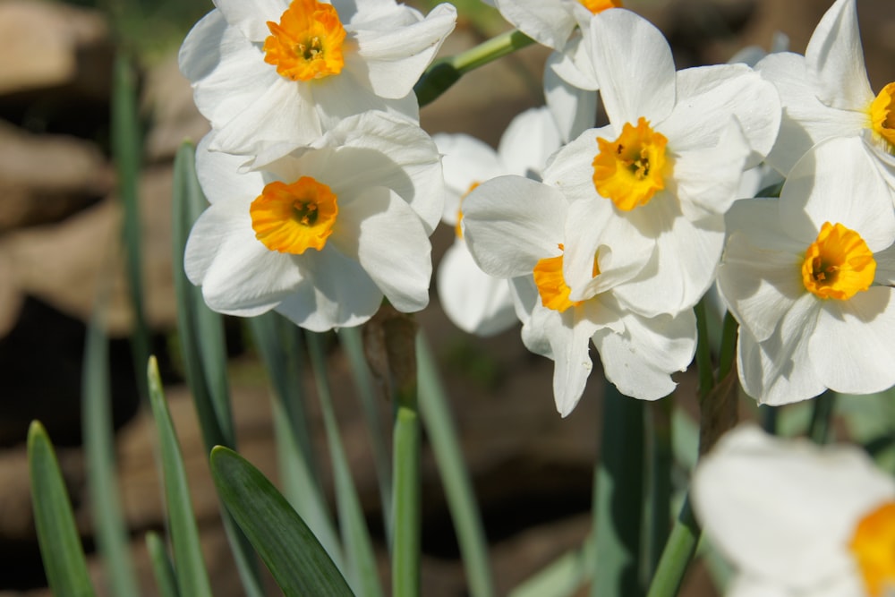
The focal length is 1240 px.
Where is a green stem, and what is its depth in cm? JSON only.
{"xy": [466, 63], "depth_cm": 21.8}
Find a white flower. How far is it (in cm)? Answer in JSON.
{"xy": [665, 154], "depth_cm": 19.6}
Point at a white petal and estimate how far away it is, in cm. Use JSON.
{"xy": [759, 268], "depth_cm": 19.5}
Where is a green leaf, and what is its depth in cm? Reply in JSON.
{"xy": [130, 197], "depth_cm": 31.3}
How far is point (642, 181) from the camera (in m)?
0.192
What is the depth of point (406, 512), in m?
0.223
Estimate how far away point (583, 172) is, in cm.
19.6
